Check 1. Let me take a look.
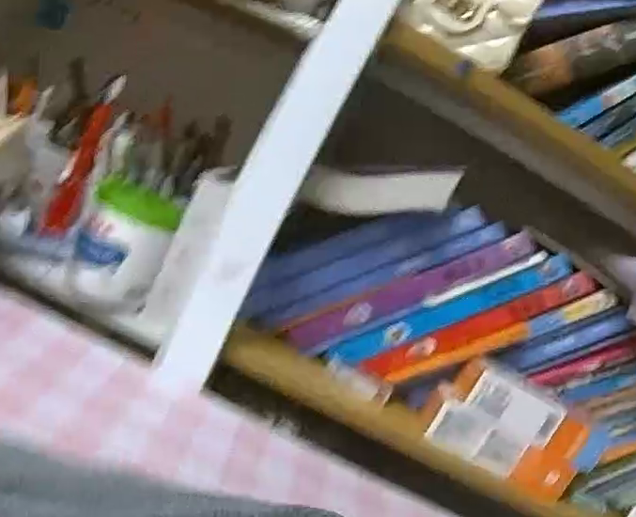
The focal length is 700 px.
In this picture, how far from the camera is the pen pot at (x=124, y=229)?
It's 0.577 metres away.

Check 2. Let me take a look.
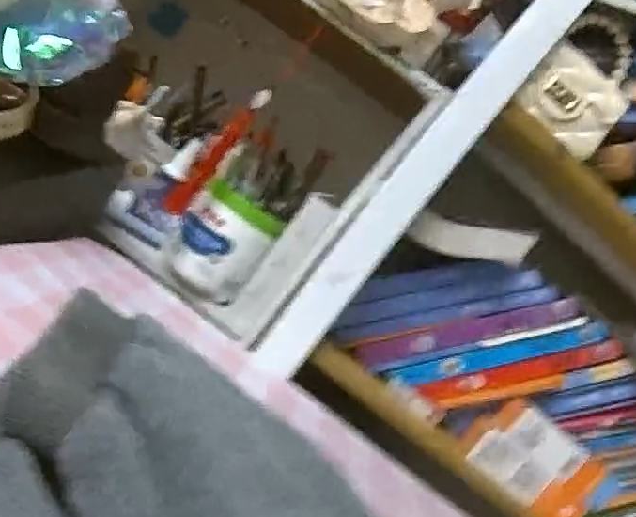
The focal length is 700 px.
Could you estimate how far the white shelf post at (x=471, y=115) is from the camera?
Roughly 0.580 metres.

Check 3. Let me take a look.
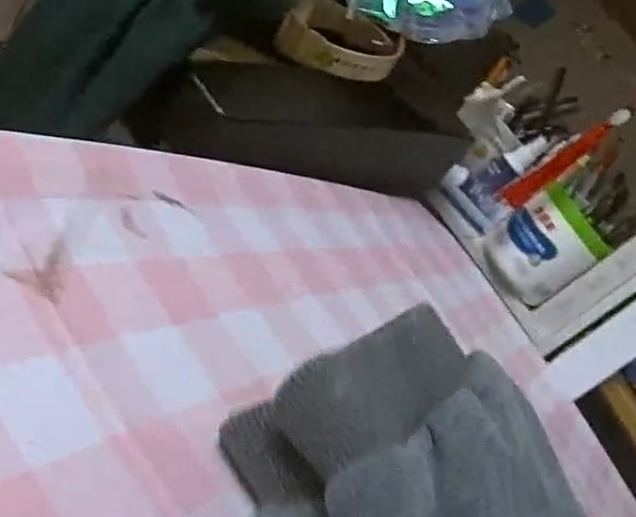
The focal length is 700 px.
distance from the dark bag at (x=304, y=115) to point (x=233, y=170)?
Around 0.090 metres, point to point.

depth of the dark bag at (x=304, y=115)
That's 0.395 metres.

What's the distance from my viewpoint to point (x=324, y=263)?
I'd estimate 0.330 metres.

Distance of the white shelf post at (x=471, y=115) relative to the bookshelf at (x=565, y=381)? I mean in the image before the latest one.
About 0.291 metres, straight-line.

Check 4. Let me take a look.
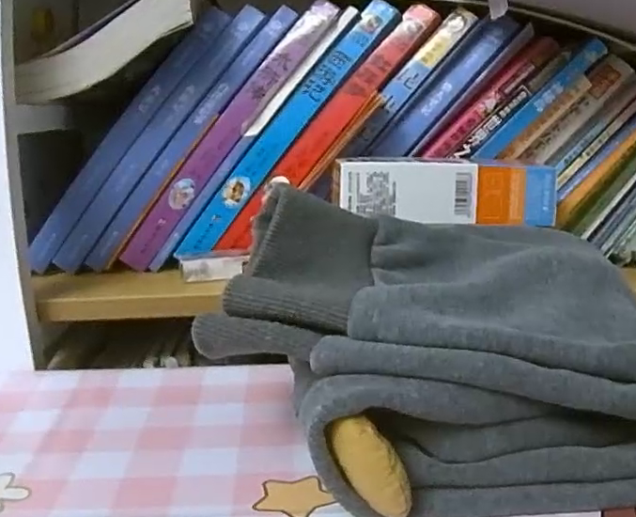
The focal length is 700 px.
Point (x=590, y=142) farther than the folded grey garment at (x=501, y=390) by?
Close to 0.228 metres.

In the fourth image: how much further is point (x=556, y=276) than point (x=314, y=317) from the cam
by 0.056 metres

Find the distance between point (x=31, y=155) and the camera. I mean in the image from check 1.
Approximately 0.641 metres.

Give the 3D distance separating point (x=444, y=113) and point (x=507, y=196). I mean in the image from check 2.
They're about 0.184 metres apart.

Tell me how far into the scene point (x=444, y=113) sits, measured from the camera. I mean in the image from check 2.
I'd say 0.579 metres.

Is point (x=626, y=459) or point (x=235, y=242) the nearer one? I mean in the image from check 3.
Going with point (x=235, y=242).

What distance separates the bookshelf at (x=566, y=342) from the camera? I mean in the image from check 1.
Around 0.601 metres.

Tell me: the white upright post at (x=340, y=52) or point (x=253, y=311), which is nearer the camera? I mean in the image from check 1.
That's the white upright post at (x=340, y=52).

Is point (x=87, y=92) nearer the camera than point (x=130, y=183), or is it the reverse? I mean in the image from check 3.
Closer: point (x=130, y=183)

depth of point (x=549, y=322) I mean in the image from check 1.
Point (x=549, y=322) sits about 0.600 metres away.

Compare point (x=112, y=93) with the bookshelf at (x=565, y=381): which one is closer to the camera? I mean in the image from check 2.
It's point (x=112, y=93).

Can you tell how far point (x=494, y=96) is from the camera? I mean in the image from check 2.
0.579 metres from the camera.

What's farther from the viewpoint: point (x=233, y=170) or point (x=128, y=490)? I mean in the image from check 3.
I think point (x=233, y=170).

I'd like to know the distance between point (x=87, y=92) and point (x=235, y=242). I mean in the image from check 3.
About 0.137 metres apart.

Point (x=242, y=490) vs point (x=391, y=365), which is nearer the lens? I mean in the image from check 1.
Point (x=242, y=490) is the nearer one.

